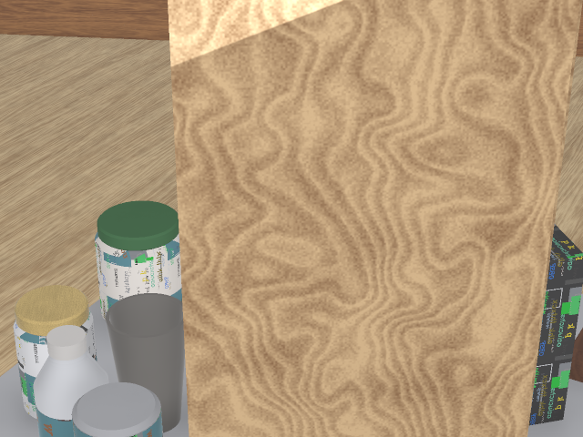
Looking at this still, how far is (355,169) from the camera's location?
2.431 feet

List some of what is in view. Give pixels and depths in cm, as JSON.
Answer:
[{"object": "bottle", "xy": [65, 380], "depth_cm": 89.2}]

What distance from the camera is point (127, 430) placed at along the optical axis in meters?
0.834

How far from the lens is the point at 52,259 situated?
2657 mm

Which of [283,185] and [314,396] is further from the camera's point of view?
[314,396]

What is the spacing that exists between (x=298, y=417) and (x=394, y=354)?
8.5 cm

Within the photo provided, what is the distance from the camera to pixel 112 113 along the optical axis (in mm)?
3414

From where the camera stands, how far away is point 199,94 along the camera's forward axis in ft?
2.321

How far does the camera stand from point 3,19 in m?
4.004

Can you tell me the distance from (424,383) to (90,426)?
0.244 meters

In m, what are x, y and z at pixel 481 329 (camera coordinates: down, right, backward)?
(0.078, 0.133, -0.808)

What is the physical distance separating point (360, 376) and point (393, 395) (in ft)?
0.100

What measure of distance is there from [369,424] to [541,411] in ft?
0.823

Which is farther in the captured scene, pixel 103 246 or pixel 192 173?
pixel 103 246

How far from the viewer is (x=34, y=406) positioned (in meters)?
1.023

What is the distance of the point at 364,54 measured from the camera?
704 millimetres

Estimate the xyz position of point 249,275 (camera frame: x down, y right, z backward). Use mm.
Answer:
(38, -28, -772)

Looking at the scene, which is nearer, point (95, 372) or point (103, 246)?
point (95, 372)
